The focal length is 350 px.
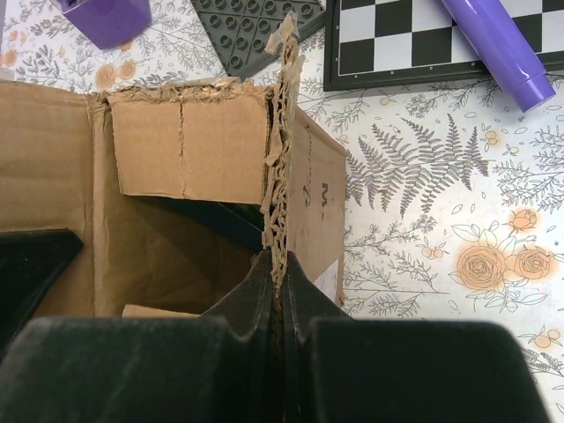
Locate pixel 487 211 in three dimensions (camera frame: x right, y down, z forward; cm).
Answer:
(19.1, -0.3, 31.9)

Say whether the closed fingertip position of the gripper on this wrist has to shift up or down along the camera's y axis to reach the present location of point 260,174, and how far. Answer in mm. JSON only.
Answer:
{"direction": "up", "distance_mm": 38}

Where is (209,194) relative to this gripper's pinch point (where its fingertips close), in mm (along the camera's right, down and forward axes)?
(-35, -30, 23)

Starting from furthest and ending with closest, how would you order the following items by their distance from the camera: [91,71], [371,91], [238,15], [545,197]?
[91,71]
[238,15]
[371,91]
[545,197]

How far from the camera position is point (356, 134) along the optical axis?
366 millimetres

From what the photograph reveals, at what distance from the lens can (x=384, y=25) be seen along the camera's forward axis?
344 millimetres

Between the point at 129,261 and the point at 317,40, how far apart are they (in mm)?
321

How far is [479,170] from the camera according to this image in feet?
1.063

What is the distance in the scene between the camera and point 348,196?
14.34 inches

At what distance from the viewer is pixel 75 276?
7.08 inches

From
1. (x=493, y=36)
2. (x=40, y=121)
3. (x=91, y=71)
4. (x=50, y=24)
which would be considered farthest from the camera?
(x=50, y=24)

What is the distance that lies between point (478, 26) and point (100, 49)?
19.00 inches

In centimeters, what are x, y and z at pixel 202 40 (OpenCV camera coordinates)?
(-10.3, -22.5, 44.3)

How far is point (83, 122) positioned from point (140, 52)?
1.171 feet

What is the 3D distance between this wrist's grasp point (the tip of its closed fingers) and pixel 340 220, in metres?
0.194

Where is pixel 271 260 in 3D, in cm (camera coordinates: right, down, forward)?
(-0.4, 1.7, 12.9)

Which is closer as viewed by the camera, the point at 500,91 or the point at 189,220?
the point at 189,220

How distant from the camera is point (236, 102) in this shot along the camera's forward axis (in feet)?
0.520

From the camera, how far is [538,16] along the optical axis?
29.9cm

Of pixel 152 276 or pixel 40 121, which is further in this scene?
pixel 152 276

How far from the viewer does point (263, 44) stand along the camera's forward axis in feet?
1.275

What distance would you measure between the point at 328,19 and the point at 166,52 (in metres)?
0.225

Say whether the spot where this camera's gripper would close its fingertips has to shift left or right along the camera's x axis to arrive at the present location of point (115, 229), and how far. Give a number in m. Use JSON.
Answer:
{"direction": "left", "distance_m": 0.092}

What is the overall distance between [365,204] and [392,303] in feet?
0.335

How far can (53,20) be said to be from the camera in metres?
0.545

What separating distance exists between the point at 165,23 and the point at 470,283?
0.488m

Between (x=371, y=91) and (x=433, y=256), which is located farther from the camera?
(x=371, y=91)
